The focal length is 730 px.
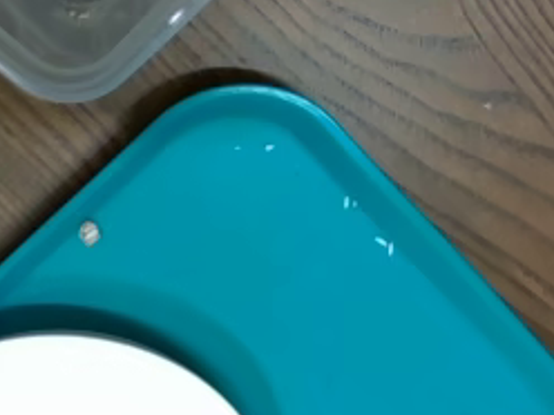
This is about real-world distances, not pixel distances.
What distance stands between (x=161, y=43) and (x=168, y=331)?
4.85 inches

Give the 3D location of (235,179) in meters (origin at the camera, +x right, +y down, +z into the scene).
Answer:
(-0.018, -0.011, 0.295)

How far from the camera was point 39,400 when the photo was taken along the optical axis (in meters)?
0.305

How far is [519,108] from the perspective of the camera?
31.3 cm

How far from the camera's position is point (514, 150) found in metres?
0.319

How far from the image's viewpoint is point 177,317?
0.310m

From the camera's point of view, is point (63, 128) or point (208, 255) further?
point (208, 255)

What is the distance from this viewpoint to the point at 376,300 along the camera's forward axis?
326 mm

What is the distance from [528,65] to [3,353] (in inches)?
9.52

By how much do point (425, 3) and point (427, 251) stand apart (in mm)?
100

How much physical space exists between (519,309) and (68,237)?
0.200 m

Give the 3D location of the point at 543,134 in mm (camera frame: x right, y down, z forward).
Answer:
(105, -29, 319)

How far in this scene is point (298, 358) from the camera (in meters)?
0.329

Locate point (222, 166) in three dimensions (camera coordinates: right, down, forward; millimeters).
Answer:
(-23, -16, 291)

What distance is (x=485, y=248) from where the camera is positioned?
33.2 centimetres

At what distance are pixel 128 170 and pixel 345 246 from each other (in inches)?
3.81

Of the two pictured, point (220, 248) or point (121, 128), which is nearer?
point (121, 128)

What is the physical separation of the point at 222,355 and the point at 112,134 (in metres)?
0.110

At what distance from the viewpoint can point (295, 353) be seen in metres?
0.328

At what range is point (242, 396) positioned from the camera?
32.9cm
